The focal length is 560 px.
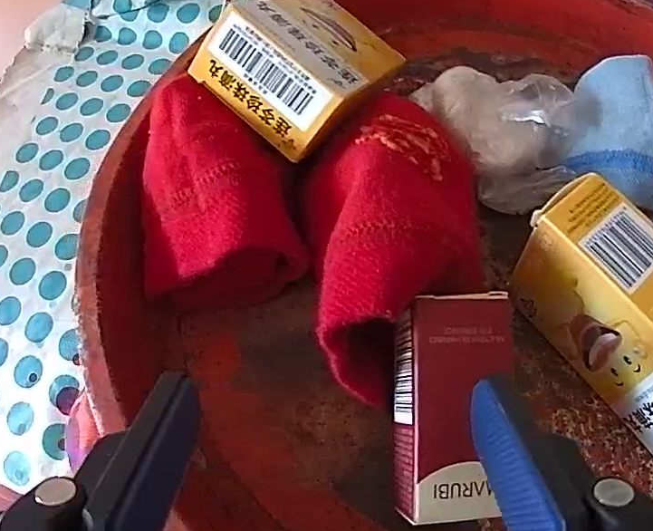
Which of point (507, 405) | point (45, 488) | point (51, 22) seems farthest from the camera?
point (51, 22)

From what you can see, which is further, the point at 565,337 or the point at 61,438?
the point at 61,438

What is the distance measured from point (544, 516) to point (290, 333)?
0.13m

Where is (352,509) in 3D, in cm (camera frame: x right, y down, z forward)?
(0.8, 7.4, 15.8)

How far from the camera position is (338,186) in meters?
0.17

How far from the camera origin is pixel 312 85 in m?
0.16

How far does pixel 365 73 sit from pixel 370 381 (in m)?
0.10

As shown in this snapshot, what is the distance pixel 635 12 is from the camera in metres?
0.24

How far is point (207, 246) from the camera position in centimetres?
16.0

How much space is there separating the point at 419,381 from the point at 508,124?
0.347 ft

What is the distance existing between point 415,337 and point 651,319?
0.07 meters

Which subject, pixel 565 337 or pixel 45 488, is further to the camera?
pixel 565 337

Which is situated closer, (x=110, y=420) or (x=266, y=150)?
(x=110, y=420)

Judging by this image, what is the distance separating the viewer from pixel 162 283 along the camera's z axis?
0.18 metres

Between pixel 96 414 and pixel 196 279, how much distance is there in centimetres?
5.4

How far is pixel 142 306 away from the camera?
0.18 m

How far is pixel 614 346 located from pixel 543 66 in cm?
16.7

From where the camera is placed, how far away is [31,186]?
1.378ft

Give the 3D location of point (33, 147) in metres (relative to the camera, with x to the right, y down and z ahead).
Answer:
(-0.264, -0.103, 0.443)

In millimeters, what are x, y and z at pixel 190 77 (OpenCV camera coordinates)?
(-46, -63, 175)

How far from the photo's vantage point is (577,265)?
0.15m

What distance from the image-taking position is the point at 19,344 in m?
0.35

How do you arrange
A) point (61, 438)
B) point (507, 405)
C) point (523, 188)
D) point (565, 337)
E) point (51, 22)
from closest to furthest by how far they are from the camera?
point (507, 405), point (565, 337), point (523, 188), point (61, 438), point (51, 22)
